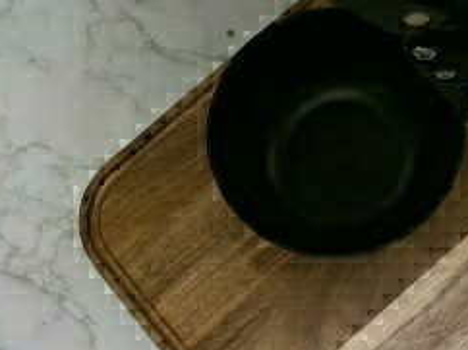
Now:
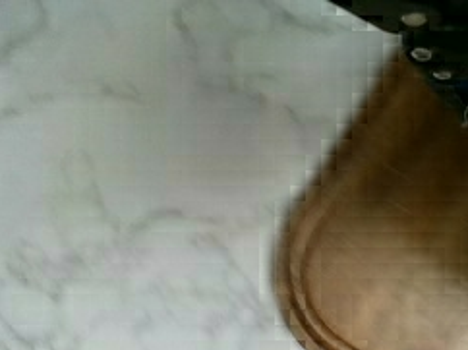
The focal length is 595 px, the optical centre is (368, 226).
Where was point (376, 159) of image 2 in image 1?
[170, 145]
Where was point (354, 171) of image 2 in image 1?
[154, 148]
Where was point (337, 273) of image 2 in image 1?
[122, 209]
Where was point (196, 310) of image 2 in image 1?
[36, 212]
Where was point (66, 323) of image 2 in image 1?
out of view
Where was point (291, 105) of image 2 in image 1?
[137, 99]
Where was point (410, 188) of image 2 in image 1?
[185, 169]
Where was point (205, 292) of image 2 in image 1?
[46, 202]
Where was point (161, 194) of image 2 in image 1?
[41, 133]
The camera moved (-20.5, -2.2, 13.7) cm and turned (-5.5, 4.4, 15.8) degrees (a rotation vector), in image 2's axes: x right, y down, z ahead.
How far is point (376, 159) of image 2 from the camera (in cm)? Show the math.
In image 1: (170, 145)
Lens distortion: small
Corrected for the turn = (170, 145) rotated by (5.5, -4.4, -15.8) degrees = (92, 150)
Parallax in x = 92 - 376 = -284 px
Pixels from centre = 92 - 368 = -276 px
Depth = (focal length · move right - pixels from centre · move ahead) / parallax = (595 · (-20.5) - (-276) · 13.7) / (-284) = (-12197.5 - (-3781.2)) / (-284) = -8416.3 / (-284) = 29.6 cm
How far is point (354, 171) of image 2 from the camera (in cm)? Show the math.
In image 1: (154, 148)
Lens distortion: small
Corrected for the turn = (154, 148) rotated by (5.5, -4.4, -15.8) degrees = (76, 157)
Parallax in x = 76 - 354 = -278 px
Pixels from centre = 76 - 368 = -292 px
Depth = (focal length · move right - pixels from centre · move ahead) / parallax = (595 · (-20.5) - (-292) · 13.7) / (-278) = (-12197.5 - (-4000.4)) / (-278) = -8197.1 / (-278) = 29.5 cm
